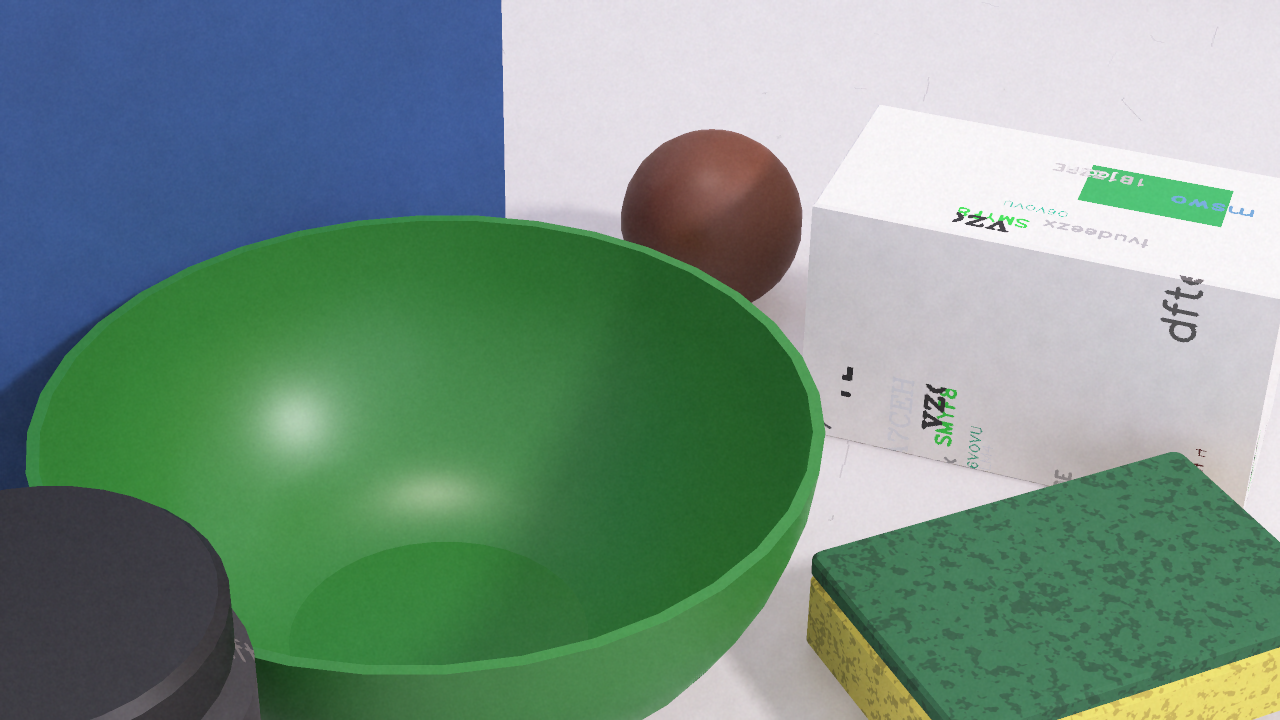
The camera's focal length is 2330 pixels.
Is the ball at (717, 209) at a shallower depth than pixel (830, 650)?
no

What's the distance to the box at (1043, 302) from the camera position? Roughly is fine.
63 centimeters

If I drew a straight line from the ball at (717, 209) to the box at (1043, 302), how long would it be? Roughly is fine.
11 centimeters

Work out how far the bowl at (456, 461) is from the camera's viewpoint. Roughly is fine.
64 centimeters

